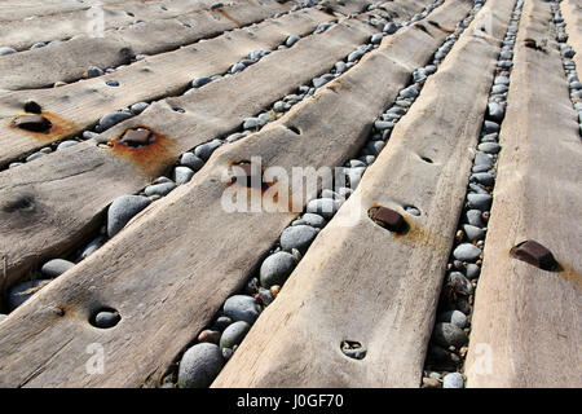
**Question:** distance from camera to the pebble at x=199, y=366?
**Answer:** 30.4 inches

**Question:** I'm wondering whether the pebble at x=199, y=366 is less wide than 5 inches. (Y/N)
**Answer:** Y

